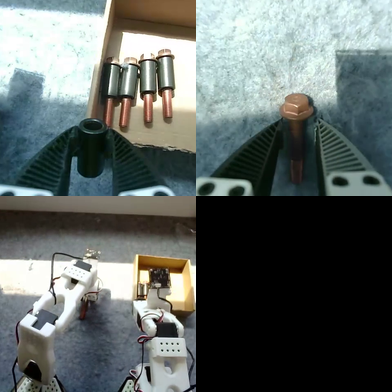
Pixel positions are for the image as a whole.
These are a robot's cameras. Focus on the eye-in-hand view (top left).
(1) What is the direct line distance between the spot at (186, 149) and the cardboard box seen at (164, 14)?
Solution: About 15 cm.
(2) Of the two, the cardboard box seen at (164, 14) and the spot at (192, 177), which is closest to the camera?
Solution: The spot at (192, 177).
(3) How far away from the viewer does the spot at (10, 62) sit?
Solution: About 22 cm.
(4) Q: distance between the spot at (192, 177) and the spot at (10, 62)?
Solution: About 23 cm.
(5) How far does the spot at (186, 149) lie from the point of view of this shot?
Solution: About 15 cm.
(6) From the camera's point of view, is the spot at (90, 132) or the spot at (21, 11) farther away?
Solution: The spot at (21, 11).
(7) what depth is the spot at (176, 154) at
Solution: About 19 cm.
